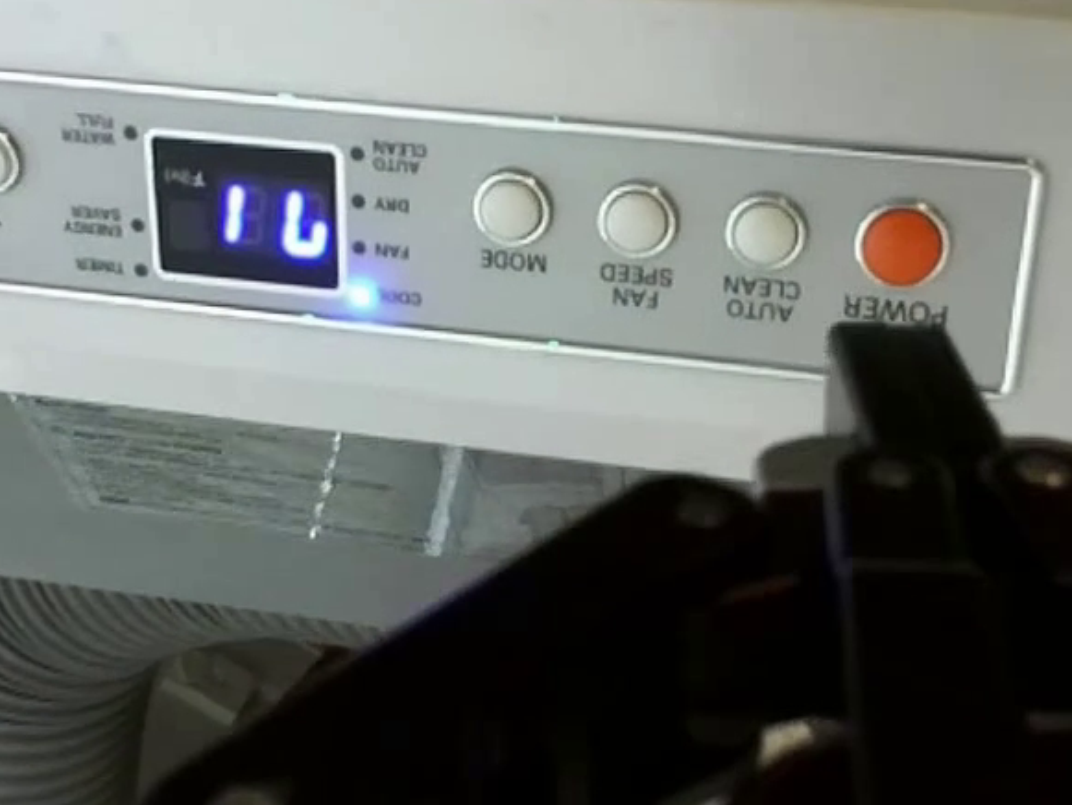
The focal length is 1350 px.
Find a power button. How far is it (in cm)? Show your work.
Location: (903, 244)
Edges: (857, 246), (947, 246)
Size in the image = 947 − 857 = 90 px
Physical size ≈ 1.7 cm
Distance from the camera = focal length × physical size / size in the image = 1350 × 1.7 / 90 = 25.5 cm
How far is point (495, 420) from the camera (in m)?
0.29
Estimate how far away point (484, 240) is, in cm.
27.5
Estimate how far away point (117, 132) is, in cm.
27.9
